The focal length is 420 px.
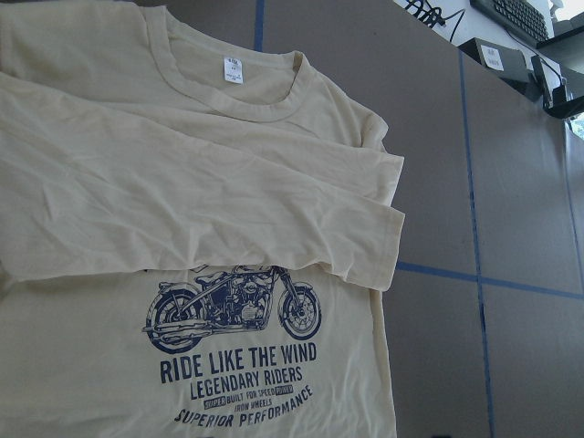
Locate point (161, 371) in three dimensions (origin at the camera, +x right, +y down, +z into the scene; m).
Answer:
(-0.098, 0.113, 0.319)

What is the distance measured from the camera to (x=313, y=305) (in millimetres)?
422

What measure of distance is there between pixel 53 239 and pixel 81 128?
0.296 feet

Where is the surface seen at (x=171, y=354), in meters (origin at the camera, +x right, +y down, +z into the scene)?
(-0.093, 0.102, 0.327)

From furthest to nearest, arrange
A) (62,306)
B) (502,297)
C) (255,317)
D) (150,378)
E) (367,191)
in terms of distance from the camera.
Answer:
(502,297) → (367,191) → (255,317) → (150,378) → (62,306)

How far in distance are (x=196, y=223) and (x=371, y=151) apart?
9.63 inches

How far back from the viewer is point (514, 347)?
0.650 meters

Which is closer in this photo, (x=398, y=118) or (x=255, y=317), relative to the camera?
(x=255, y=317)

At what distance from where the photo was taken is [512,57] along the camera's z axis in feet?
3.180

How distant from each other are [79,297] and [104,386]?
64 millimetres

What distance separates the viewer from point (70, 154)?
1.012 ft

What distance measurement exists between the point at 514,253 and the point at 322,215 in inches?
17.20

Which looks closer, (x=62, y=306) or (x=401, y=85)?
(x=62, y=306)

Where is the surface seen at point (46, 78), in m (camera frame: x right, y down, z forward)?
(-0.182, -0.105, 0.312)

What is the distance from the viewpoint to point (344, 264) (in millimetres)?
442

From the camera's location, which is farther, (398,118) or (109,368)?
(398,118)

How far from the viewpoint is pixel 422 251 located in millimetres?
554

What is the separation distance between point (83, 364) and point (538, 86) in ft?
3.998

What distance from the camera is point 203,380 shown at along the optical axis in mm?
336

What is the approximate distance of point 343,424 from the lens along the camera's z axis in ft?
1.349

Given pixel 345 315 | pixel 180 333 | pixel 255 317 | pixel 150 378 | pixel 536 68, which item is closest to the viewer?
pixel 150 378

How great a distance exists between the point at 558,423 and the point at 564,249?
1.088 ft

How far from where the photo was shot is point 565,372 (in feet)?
2.438
